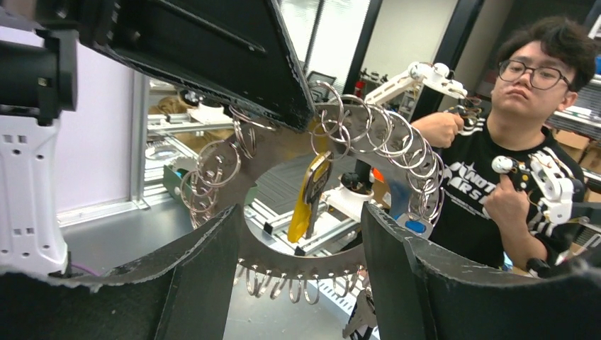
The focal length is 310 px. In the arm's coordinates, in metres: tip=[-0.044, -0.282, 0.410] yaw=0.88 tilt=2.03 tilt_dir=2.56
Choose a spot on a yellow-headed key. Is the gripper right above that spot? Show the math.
Yellow-headed key: pixel (318, 173)
Going straight down, the gripper lands at: (301, 209)
Error right in the image ≈ 0.004 m
Error up in the image ≈ 0.003 m
Image right, in the arm's axes = (cos(yaw), sin(yaw)) = (cos(0.88), sin(0.88)) = (0.637, 0.771)
Image up, in the arm's axes = (-sin(yaw), cos(yaw)) = (-0.771, 0.637)
Move = error right * image right + error up * image up = 0.004 * (0.637, 0.771) + 0.003 * (-0.771, 0.637) = (0.000, 0.005) m
Target = tip + move = (-0.044, -0.282) + (0.000, 0.005) = (-0.044, -0.277) m
Distance to move = sqrt(0.000^2 + 0.005^2) = 0.005 m
Lined up (within 0.02 m)? 0.005 < 0.02, so yes
